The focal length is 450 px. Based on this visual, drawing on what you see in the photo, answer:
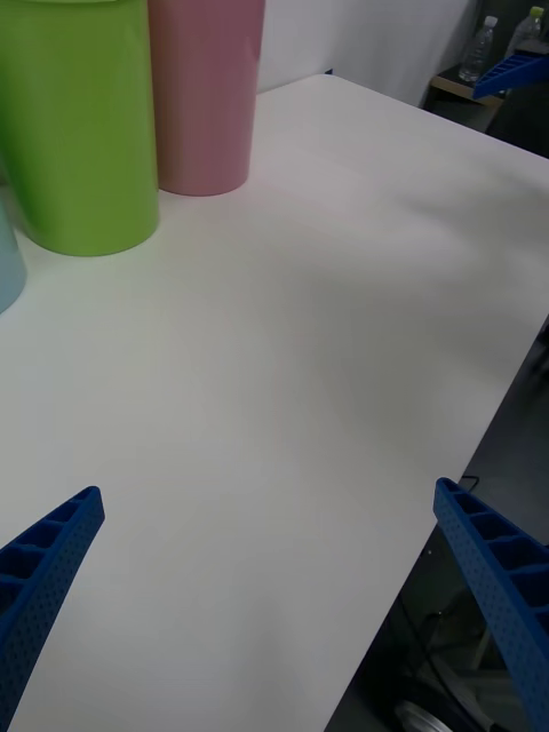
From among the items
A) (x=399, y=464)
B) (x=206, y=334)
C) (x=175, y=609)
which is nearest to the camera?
(x=175, y=609)

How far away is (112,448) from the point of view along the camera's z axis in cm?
33.1

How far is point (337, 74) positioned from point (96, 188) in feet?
2.566

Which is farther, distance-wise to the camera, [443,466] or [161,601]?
[443,466]

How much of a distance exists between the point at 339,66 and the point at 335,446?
93.6cm

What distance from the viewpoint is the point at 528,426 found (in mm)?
1344

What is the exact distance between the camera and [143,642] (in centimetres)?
24.7

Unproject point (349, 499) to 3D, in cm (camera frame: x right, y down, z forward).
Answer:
(5.3, 9.1, 31.3)

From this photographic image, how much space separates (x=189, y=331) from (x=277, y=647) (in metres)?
0.267

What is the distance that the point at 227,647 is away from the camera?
247 millimetres

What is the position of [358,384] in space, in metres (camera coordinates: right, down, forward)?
(0.074, 0.014, 0.390)

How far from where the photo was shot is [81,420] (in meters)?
0.344

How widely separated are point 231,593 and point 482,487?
1106 mm

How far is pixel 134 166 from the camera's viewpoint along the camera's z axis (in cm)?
43.3

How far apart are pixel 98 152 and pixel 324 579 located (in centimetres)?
39.2

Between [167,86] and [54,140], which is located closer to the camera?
[54,140]

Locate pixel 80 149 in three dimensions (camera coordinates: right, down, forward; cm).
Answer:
(-16.8, -19.1, 38.9)

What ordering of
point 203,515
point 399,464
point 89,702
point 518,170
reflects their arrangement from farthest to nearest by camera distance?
1. point 518,170
2. point 399,464
3. point 203,515
4. point 89,702

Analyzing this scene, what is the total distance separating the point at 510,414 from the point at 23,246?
4.474 feet

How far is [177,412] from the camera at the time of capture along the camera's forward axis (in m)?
0.357

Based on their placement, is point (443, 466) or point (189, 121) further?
point (189, 121)

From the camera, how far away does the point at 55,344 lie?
1.275ft

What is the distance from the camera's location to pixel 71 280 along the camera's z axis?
0.444m
